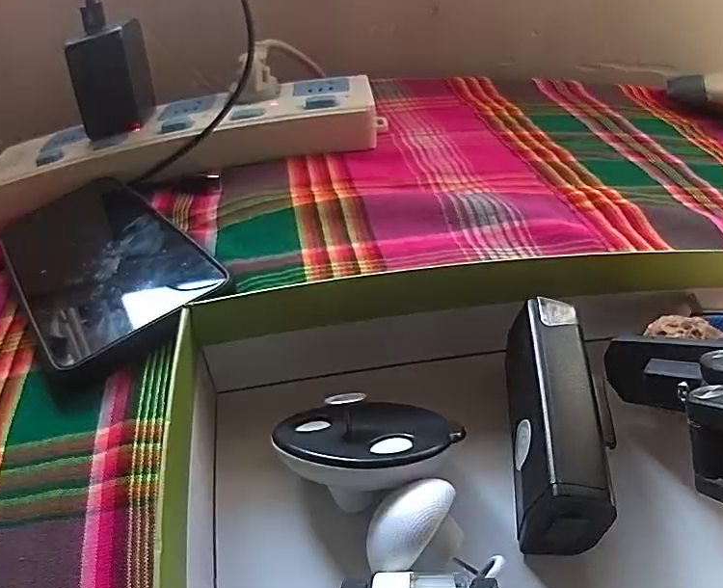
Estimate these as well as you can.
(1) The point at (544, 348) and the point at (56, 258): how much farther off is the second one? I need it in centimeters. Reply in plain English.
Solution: The depth offset of the point at (56, 258) relative to the point at (544, 348) is 10.3 cm.
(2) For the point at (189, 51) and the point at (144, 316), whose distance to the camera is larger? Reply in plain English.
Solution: Between the point at (189, 51) and the point at (144, 316), the object deeper in the scene is the point at (189, 51).
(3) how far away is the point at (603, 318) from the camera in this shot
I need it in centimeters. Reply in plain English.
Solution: The point at (603, 318) lies at roughly 18.0 cm from the camera.
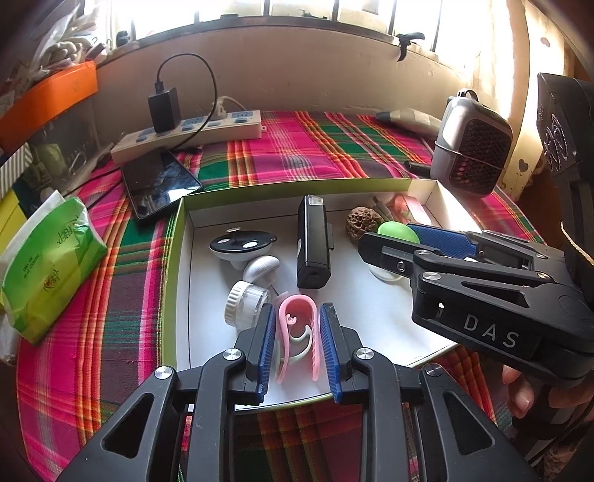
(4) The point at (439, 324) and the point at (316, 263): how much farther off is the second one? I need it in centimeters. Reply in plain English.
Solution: The depth offset of the point at (316, 263) relative to the point at (439, 324) is 7.0 cm.
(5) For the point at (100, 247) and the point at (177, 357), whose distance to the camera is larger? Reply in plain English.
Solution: Between the point at (100, 247) and the point at (177, 357), the object deeper in the scene is the point at (100, 247).
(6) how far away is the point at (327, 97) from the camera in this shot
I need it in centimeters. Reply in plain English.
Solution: The point at (327, 97) lies at roughly 42.3 cm from the camera.
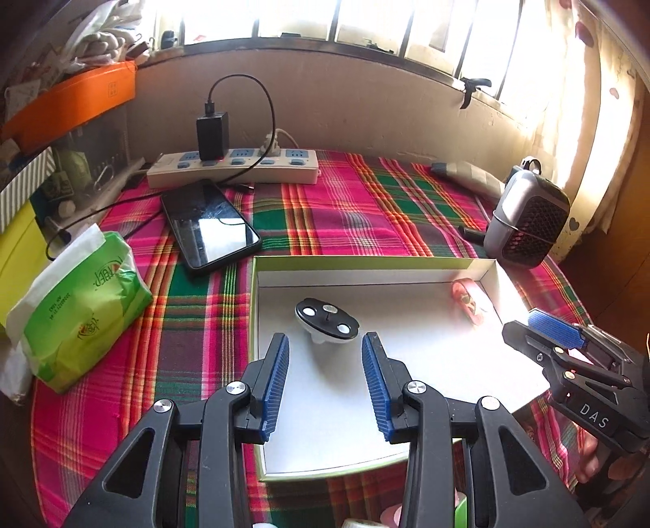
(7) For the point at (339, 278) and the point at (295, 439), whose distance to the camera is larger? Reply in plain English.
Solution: Between the point at (339, 278) and the point at (295, 439), the object deeper in the scene is the point at (339, 278).
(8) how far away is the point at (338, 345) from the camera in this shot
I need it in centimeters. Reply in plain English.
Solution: The point at (338, 345) lies at roughly 17.9 cm from the camera.
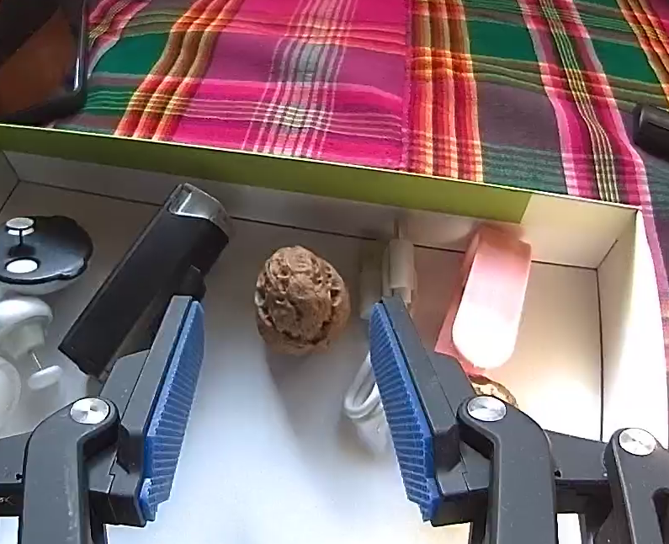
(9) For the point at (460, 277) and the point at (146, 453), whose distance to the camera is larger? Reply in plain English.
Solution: Between the point at (460, 277) and the point at (146, 453), the object deeper in the scene is the point at (460, 277).
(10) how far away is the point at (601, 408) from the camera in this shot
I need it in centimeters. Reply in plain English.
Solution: The point at (601, 408) lies at roughly 14.5 cm from the camera.
